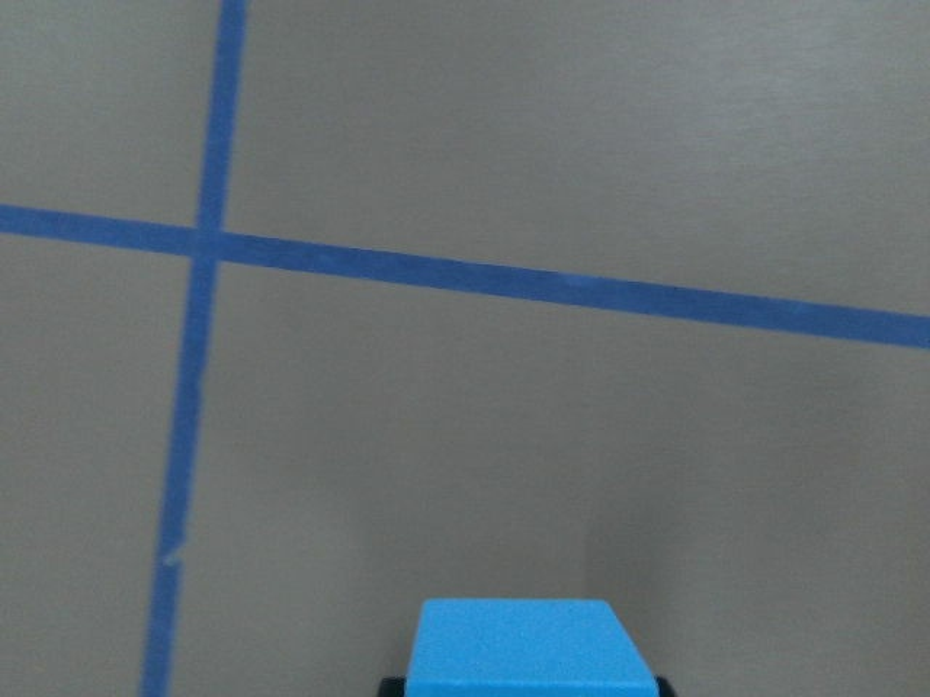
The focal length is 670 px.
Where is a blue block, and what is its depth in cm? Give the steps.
Position in the image: (475, 646)
Edges: (414, 648), (635, 648)
Size in pixels = 635 − 414 = 221 px
Physical size ≈ 4.8 cm
Distance from the camera = focal length × physical size / size in pixels = 670 × 4.8 / 221 = 14.6 cm
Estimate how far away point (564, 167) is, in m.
0.217
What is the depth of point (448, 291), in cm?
21.9
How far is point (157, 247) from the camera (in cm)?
23.1
